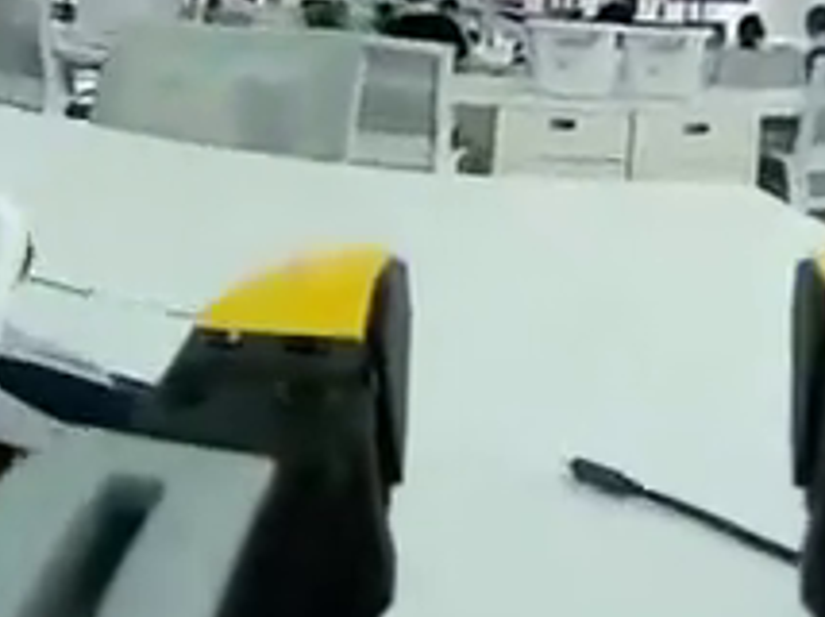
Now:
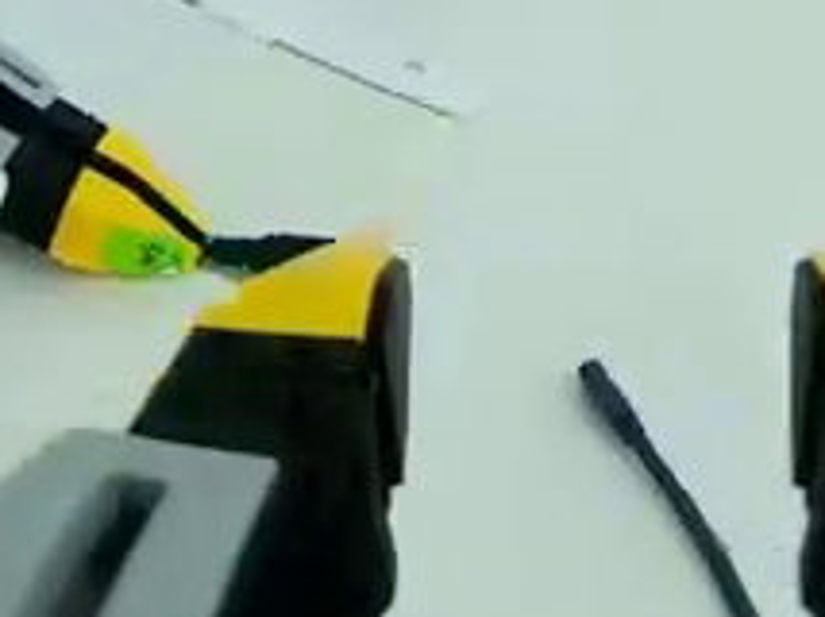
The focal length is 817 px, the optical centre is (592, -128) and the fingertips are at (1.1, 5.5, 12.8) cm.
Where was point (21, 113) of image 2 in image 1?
[93, 398]
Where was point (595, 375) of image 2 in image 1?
[594, 463]
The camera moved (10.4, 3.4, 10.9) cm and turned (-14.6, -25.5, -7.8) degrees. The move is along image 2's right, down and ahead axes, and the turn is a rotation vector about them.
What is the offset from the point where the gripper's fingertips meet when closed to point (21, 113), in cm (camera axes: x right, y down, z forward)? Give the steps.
Match in image 1: (93, 398)
Lens distortion: significant, but it mostly cancels in the depth
Without the rotation = (93, 398) rotated by (14.6, 25.5, 7.8) degrees = (496, 55)
Shift in x = 496 - 21 = 475 px
Pixels from centre = 496 - 592 = -96 px
Depth = (focal length * move right - pixels from centre * move ahead) / shift = (817 * 10.4 - (-96) * 10.9) / 475 = (8496.8 - (-1046.4)) / 475 = 9543.2 / 475 = 20.1 cm
Right of the camera: about -17.8 cm
Down from the camera: about 7.5 cm
Offset = (right, down, depth) - fingertips = (-17.8, 7.5, 20.1) - (1.1, 5.5, 12.8) = (-18.9, 2.0, 7.3) cm
Between the fingers? no
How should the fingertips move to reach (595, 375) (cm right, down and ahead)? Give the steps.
Match in image 1: (594, 463)
Lens distortion: too large to triangulate
Depth by eye: about 20.9 cm
Right of the camera: about 0.1 cm
Down from the camera: about 14.9 cm
Offset = (right, down, depth) - fingertips = (0.1, 14.9, 20.9) - (1.1, 5.5, 12.8) = (-1.0, 9.4, 8.1) cm
Between the fingers? no
